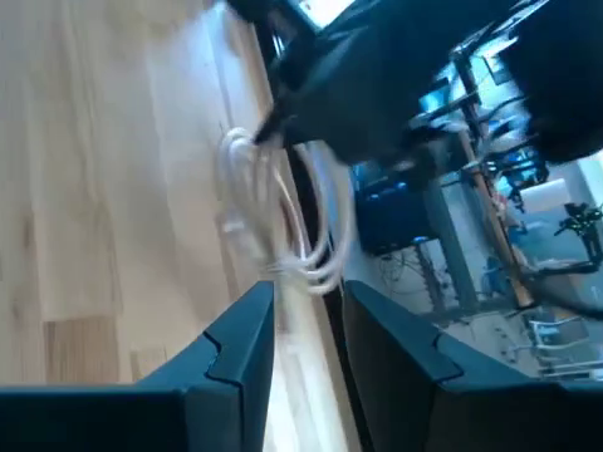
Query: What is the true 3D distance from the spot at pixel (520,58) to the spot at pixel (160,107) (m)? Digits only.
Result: 0.237
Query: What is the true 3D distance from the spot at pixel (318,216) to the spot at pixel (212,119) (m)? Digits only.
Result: 0.151
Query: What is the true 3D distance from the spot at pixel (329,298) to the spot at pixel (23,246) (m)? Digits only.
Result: 0.291
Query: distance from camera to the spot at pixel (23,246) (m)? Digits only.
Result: 0.186
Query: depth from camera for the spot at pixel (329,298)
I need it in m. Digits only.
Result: 0.420
